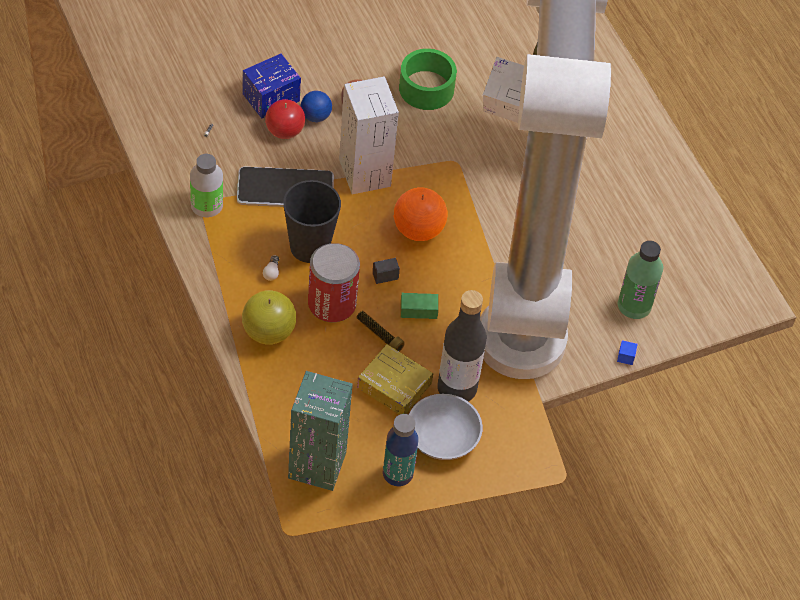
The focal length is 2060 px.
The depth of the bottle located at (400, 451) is 2.89 meters.
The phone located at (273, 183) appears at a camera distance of 3.26 meters.
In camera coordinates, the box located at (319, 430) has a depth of 2.83 meters.
